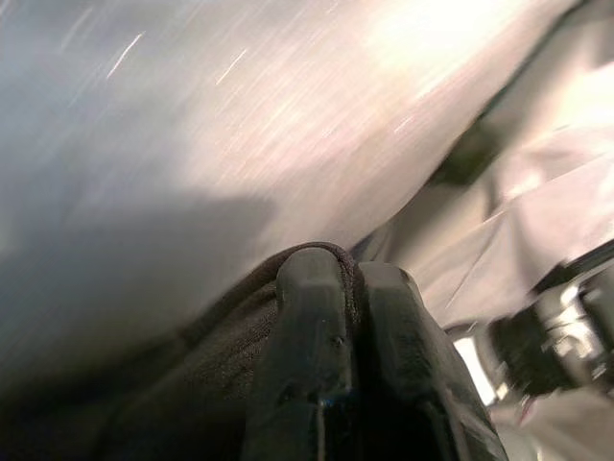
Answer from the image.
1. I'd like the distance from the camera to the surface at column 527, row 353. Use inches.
10.3 inches
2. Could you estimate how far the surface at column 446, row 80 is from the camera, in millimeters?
223 millimeters
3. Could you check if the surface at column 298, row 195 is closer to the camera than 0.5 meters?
yes
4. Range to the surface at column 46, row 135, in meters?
0.096 meters
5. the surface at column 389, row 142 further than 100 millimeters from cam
yes
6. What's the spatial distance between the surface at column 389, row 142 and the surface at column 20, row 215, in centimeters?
18.2 centimeters
